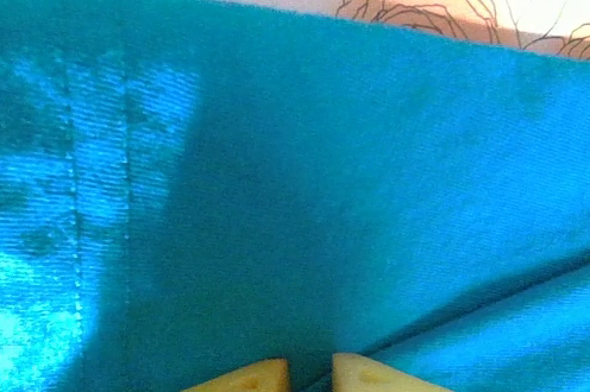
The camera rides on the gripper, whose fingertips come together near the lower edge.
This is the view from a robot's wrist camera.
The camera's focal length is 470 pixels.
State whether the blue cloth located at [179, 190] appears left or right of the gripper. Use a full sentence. To bring the tool in line with the blue cloth located at [179, 190], nudge it left.
